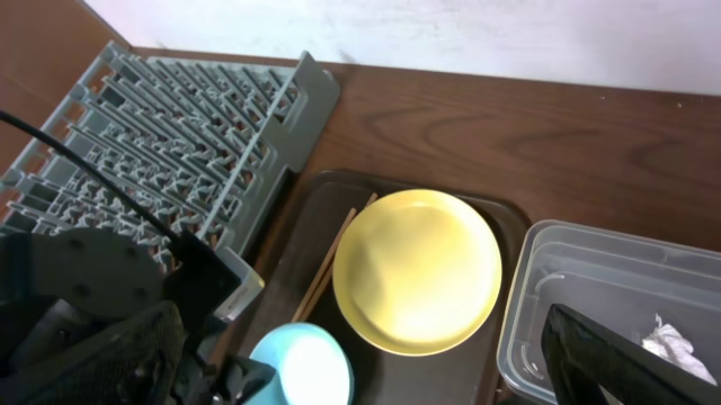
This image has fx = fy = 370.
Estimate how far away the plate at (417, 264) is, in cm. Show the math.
Real span ≈ 18.3 cm
Edge pixels: (334, 272), (500, 272)
Apparent span = 500 − 334 = 166 px
Distance from the camera = focal length × real span ÷ apparent span = 370 × 18.3 ÷ 166 = 40.8 cm
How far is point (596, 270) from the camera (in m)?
0.35
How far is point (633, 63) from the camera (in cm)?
40.2
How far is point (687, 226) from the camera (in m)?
0.35
